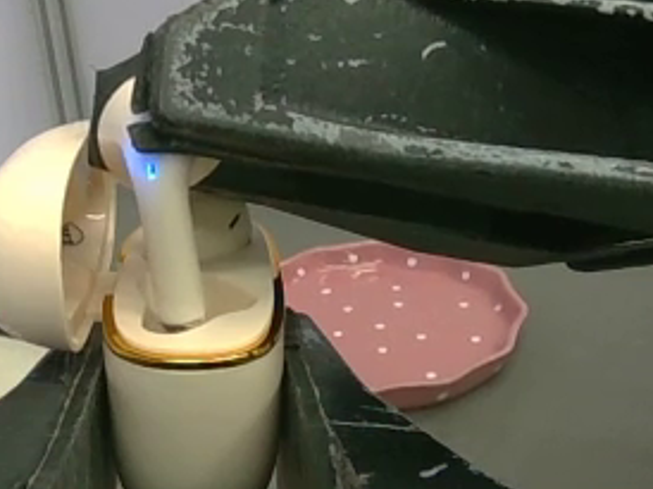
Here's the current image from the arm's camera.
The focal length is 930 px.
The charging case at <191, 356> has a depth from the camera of 4.2 inches.
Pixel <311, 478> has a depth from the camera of 3.7 inches.
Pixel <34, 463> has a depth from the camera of 3.4 inches.
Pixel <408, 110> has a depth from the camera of 4.5 inches.
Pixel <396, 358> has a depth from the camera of 24.1 inches.
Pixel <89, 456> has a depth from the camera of 3.9 inches.
